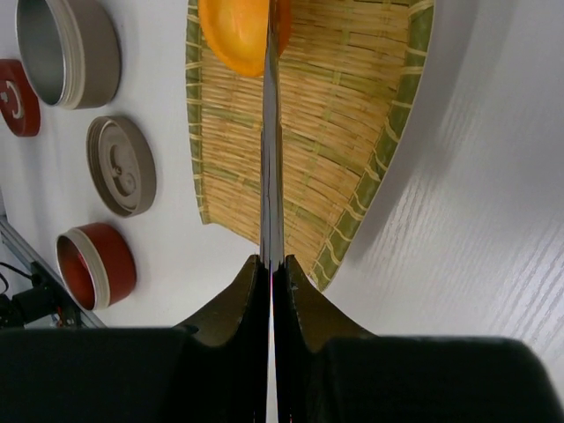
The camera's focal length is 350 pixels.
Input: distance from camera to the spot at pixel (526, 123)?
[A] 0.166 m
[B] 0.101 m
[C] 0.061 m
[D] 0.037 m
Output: A
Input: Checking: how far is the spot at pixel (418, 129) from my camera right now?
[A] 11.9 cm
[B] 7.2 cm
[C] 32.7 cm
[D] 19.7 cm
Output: D
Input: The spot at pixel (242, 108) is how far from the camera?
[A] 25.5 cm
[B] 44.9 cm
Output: A
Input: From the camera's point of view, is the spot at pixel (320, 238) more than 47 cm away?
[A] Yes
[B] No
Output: B
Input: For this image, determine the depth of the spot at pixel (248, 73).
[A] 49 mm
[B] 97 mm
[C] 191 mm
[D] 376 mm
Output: C
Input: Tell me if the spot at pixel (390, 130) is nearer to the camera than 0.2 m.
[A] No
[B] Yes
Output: B
